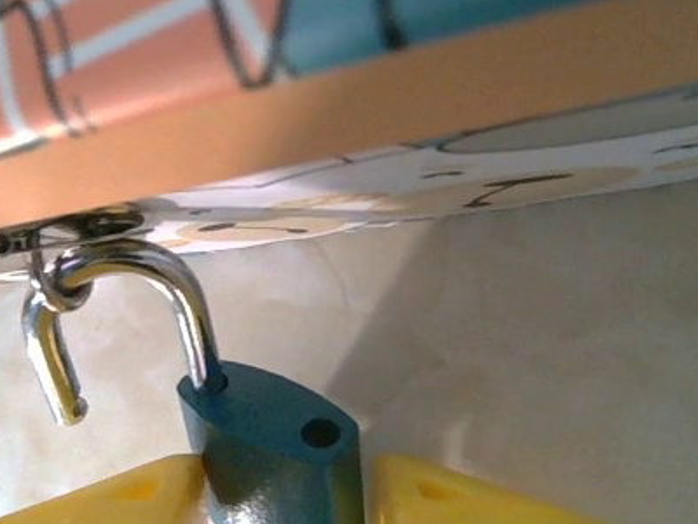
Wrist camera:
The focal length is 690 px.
[request] depth of the surface at (370, 299)
Roughly is fine.
[reply] 10 centimetres
[request] Camera distance of the surface at (435, 289)? Roughly is fine.
[reply] 10 centimetres
[request] What depth does the camera see the surface at (225, 250) at? Roughly is fine.
[reply] 11 centimetres
[request] Need the farther of the surface at (693, 193) and the surface at (241, 248) from the camera.
[reply] the surface at (241, 248)
[request] Tell me the distance from the camera to the surface at (527, 463). Roughly is fine.
[reply] 9 centimetres
